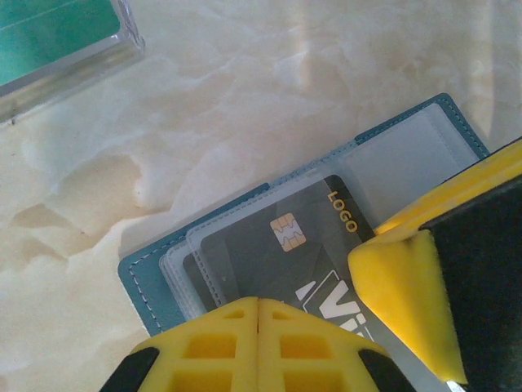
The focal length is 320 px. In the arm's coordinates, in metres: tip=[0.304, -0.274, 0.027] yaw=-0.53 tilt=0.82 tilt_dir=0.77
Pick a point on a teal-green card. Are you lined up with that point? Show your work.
Teal-green card: at (49, 33)
Going straight down, the gripper lands at: (246, 314)
Error right in the picture ≈ -0.071 m
Error up in the picture ≈ 0.084 m
Picture right, in the arm's axes = (cos(yaw), sin(yaw)) = (cos(-0.53), sin(-0.53)) = (0.863, -0.506)
Picture up, in the arm's axes = (-sin(yaw), cos(yaw)) = (0.506, 0.863)
Move = error right × picture right + error up × picture up = -0.071 × (0.863, -0.506) + 0.084 × (0.506, 0.863) = (-0.019, 0.108) m
New position = tip + move = (0.304, -0.274) + (-0.019, 0.108) = (0.285, -0.166) m
Length of the move = √((-0.019)² + 0.108²) = 0.110 m
Lined up (within 0.02 m)? 0.110 ≥ 0.02, so no
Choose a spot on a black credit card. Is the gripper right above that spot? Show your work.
Black credit card: at (277, 245)
Going straight down, the gripper lands at: (246, 314)
Error right in the picture ≈ 0.007 m
Error up in the picture ≈ 0.022 m
Picture right, in the arm's axes = (cos(yaw), sin(yaw)) = (cos(-0.53), sin(-0.53)) = (0.863, -0.506)
Picture up, in the arm's axes = (-sin(yaw), cos(yaw)) = (0.506, 0.863)
Move = error right × picture right + error up × picture up = 0.007 × (0.863, -0.506) + 0.022 × (0.506, 0.863) = (0.017, 0.015) m
New position = tip + move = (0.304, -0.274) + (0.017, 0.015) = (0.321, -0.259) m
Length of the move = √(0.017² + 0.015²) = 0.023 m
Lined up (within 0.02 m)? 0.023 ≥ 0.02, so no
